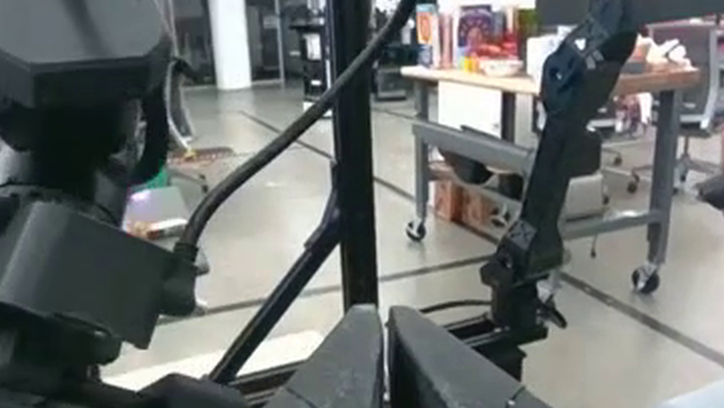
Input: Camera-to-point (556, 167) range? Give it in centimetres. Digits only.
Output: 82.8
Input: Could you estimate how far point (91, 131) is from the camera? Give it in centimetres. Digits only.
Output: 22.5
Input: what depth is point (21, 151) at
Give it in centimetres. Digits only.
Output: 22.1
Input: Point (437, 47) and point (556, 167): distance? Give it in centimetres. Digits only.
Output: 279.5
